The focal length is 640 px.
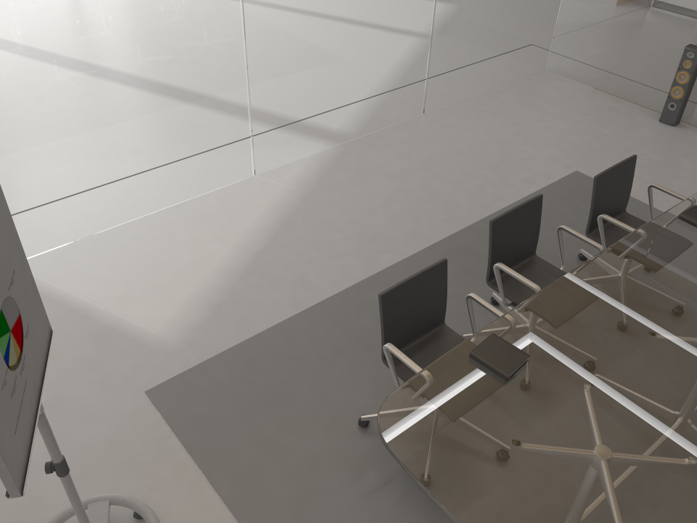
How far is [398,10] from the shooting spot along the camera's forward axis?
5225 mm

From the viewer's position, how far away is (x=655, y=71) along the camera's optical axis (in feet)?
20.0

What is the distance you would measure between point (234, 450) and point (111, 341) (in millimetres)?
1070

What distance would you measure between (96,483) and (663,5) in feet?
19.4

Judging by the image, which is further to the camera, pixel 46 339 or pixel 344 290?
pixel 344 290

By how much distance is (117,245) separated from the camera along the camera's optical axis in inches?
171

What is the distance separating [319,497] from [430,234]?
2.18 metres

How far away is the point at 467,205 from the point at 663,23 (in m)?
2.80

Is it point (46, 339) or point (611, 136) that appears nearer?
point (46, 339)

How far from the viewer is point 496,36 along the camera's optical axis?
6202 mm

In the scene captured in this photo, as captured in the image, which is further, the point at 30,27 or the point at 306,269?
the point at 306,269

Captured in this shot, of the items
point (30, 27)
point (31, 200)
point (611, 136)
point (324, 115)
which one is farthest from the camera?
point (611, 136)

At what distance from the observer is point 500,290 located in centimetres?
332

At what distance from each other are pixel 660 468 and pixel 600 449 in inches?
7.8

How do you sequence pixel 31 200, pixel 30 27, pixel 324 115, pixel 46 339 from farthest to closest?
pixel 324 115 → pixel 31 200 → pixel 30 27 → pixel 46 339

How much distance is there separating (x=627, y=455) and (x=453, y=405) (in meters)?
0.62

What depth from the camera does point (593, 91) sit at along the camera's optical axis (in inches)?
259

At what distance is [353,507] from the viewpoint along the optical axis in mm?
2875

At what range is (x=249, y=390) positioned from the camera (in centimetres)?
339

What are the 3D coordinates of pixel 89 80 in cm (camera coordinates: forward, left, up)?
(389, 157, 110)

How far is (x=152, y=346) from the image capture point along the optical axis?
3.62m

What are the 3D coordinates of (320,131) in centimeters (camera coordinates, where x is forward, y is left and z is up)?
(533, 23, 108)

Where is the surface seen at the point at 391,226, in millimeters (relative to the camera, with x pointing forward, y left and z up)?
(4608, -308, 247)
